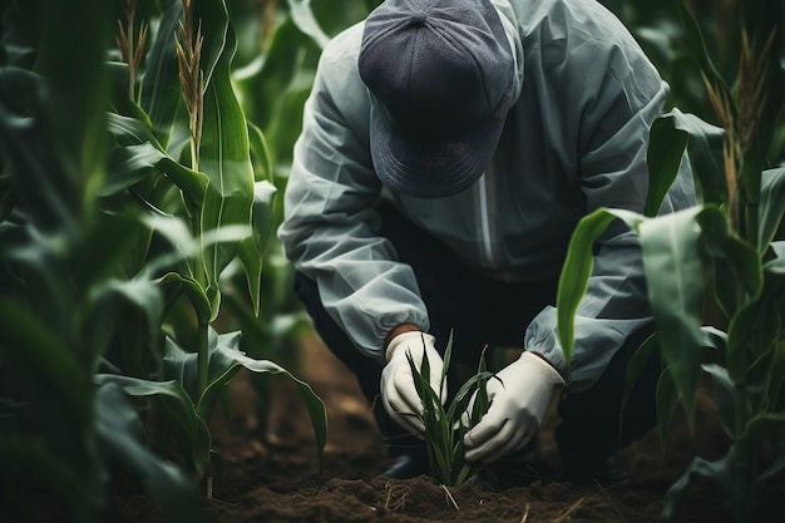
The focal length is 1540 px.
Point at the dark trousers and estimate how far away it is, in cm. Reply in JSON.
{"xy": [490, 329], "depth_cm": 215.8}
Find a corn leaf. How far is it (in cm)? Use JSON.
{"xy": [225, 167], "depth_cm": 187.0}
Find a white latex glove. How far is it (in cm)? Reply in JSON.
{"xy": [512, 409], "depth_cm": 189.2}
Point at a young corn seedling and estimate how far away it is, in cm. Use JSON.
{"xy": [450, 419], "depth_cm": 187.6}
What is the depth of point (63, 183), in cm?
149.8
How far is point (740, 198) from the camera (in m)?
1.725
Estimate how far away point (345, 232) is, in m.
2.062
